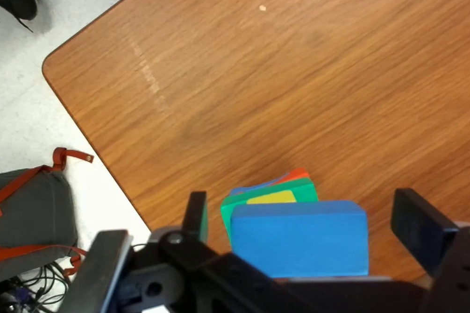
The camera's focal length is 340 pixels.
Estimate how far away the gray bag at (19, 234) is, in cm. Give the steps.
Real span ≈ 27.5 cm
Edges: (1, 173), (30, 269)
Span in pixels = √((30 - 1)² + (269 - 173)²) = 100 px
Distance = focal length · real span / span in pixels = 340 · 27.5 / 100 = 93.5 cm
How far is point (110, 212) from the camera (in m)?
1.056
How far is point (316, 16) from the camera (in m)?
0.278
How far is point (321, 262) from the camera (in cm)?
14.3
